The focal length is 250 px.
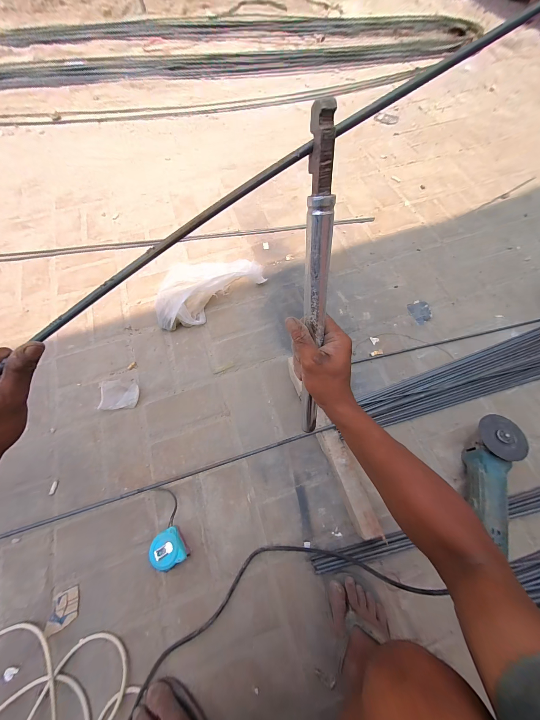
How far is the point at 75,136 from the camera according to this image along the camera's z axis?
1.151m

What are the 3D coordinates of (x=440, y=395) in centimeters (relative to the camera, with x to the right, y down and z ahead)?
(44.6, 9.3, 64.8)

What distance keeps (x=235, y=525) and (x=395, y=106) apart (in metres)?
1.946

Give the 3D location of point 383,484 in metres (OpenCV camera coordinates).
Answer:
(0.147, 0.162, 0.321)

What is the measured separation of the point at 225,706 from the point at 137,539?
319mm

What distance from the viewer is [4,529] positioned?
1.792 feet

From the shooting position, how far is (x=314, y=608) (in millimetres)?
483

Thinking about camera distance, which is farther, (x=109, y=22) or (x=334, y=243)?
(x=109, y=22)

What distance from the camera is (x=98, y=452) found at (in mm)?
614

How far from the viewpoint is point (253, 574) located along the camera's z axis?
51.1cm

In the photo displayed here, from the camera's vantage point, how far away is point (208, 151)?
1.096m

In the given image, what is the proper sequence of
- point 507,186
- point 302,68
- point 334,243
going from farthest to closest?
point 302,68, point 507,186, point 334,243

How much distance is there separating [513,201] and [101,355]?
5.110 ft

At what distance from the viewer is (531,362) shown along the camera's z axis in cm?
67.2

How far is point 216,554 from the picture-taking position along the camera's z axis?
0.523m

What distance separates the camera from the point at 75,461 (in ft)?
1.987

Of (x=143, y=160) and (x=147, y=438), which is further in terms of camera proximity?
(x=143, y=160)

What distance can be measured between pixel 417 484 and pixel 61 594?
71.3 centimetres

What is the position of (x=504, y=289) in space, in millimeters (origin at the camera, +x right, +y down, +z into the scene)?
(749, -225, 791)

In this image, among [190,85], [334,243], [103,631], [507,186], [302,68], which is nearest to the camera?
[103,631]

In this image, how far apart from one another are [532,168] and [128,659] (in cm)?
200.0

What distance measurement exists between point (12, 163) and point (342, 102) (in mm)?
1582

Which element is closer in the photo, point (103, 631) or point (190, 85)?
point (103, 631)
